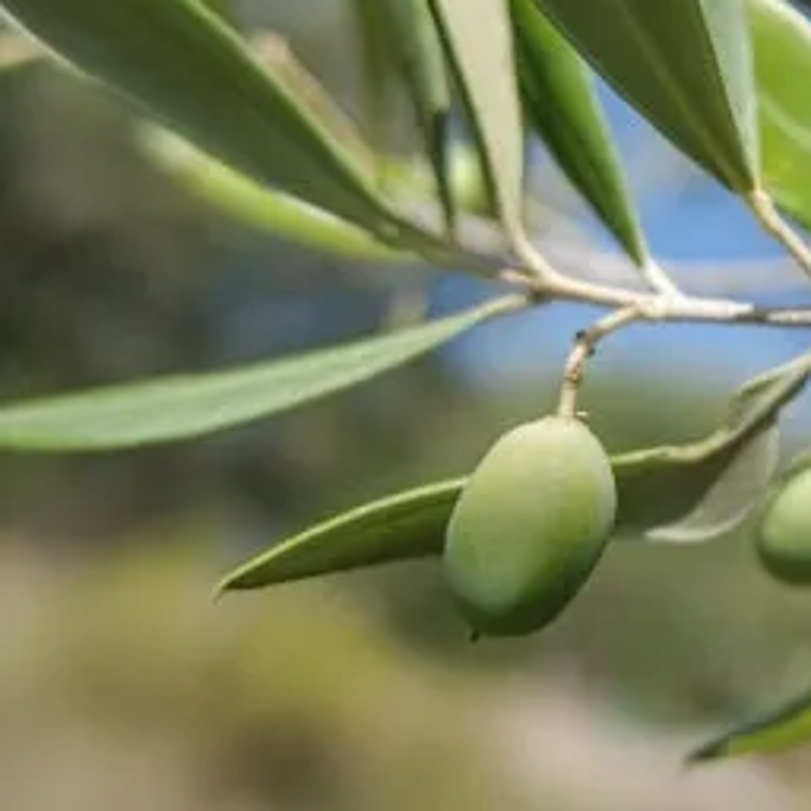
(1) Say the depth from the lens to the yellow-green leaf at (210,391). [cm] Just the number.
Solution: 33.3
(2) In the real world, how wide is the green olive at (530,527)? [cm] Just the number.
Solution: 1.2
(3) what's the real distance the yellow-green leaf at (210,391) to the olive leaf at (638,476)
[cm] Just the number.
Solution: 4.5
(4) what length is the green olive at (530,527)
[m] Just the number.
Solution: 0.019
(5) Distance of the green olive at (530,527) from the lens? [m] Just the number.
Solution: 0.277
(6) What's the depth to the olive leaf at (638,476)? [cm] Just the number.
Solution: 31.8
